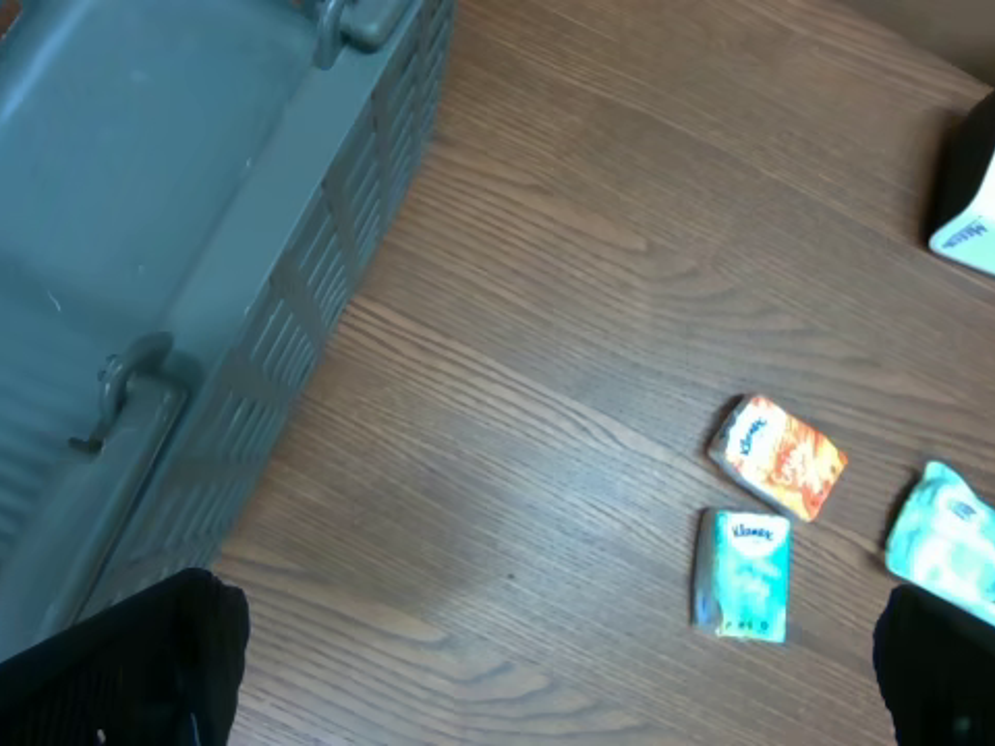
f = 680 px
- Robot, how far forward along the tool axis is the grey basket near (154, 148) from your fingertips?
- About 34 cm
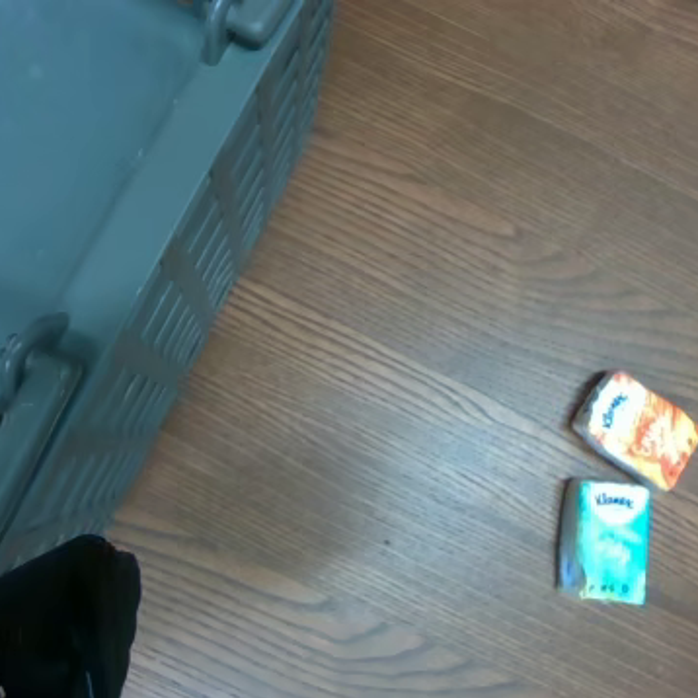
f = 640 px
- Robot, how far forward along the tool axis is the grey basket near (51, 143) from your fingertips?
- About 34 cm
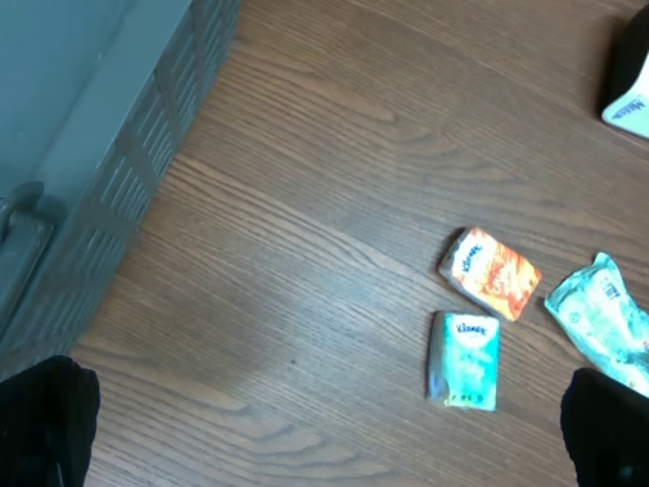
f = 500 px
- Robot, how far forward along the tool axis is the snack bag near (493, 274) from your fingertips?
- About 29 cm
